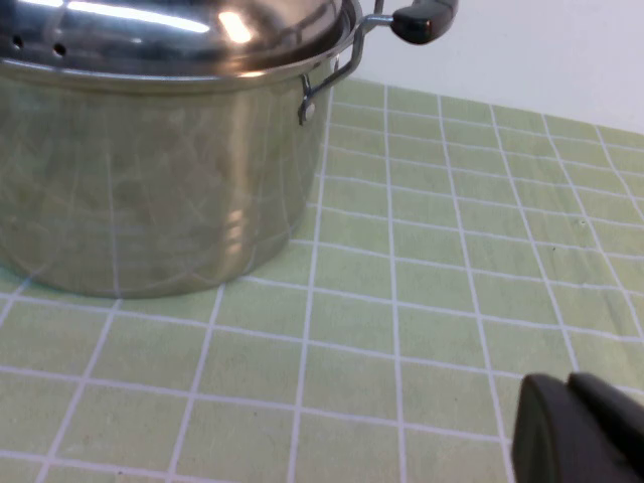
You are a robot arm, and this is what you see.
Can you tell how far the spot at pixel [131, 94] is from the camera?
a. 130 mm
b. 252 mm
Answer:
b
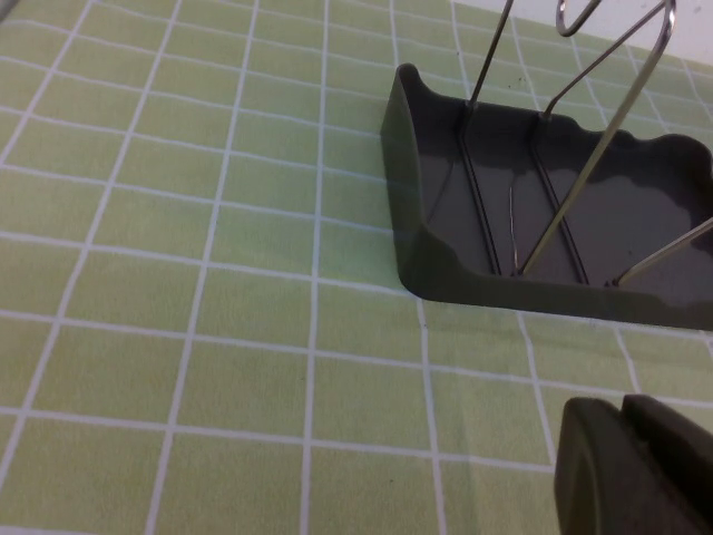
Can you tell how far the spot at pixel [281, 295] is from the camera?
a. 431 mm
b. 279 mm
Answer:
b
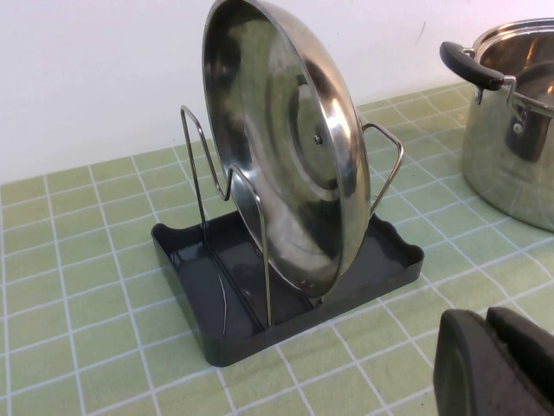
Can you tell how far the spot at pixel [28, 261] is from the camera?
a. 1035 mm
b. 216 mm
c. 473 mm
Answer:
c
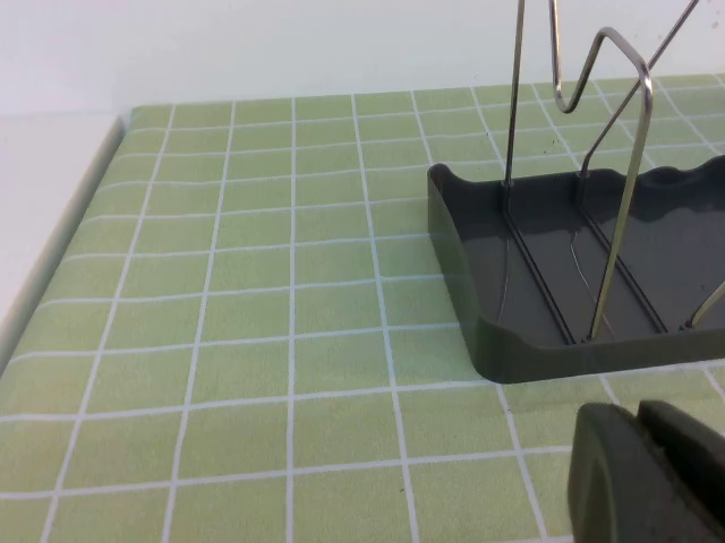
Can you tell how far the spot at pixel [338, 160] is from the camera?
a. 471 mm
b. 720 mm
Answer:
a
